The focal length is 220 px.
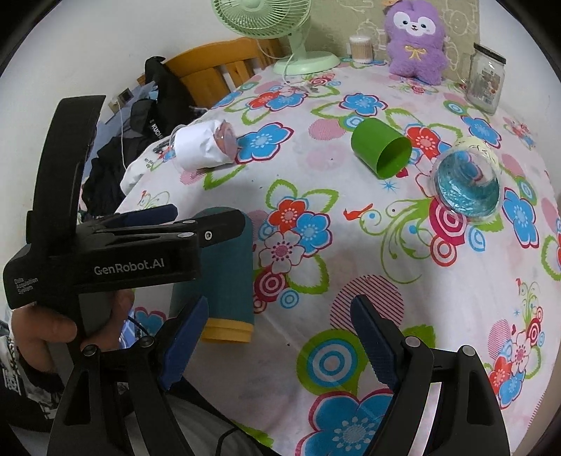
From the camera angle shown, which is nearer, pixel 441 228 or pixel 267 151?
pixel 441 228

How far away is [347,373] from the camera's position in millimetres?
137

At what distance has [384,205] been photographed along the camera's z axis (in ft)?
0.633

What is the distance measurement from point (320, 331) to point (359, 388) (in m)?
0.059

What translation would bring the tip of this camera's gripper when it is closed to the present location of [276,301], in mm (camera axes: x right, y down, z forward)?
(-3, 16, 51)

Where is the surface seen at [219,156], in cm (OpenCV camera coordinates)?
(-7.5, -10.6, 25.2)

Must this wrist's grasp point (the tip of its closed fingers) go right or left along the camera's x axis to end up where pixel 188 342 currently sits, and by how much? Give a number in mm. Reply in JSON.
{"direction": "left", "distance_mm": 42}

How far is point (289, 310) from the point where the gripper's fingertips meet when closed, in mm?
50

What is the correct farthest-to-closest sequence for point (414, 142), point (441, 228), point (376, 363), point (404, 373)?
1. point (414, 142)
2. point (441, 228)
3. point (376, 363)
4. point (404, 373)

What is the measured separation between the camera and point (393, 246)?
0.173 m

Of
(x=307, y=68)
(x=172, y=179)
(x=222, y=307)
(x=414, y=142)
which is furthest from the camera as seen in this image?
(x=307, y=68)

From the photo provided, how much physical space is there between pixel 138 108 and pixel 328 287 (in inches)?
43.99

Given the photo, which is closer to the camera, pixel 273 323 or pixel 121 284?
pixel 121 284

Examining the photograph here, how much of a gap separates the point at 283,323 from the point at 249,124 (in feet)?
1.024

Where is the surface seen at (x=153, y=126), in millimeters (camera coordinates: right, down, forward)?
(-557, -503, 741)

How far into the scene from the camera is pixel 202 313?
0.343 feet

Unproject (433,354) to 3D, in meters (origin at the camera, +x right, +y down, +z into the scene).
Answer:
(0.064, 0.047, 0.062)

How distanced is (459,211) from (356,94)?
272 millimetres

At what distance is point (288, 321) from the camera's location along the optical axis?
0.170 meters

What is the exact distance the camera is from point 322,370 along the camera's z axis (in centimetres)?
14.4

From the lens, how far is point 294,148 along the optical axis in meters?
0.263

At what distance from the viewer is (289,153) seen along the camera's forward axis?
0.261 meters

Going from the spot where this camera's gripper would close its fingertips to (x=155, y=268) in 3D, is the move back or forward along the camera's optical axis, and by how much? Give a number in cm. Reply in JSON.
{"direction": "back", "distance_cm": 4.6}

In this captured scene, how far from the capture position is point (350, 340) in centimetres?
14.9

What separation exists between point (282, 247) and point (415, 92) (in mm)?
392

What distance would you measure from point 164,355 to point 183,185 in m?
0.280

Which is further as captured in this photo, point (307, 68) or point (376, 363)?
point (307, 68)
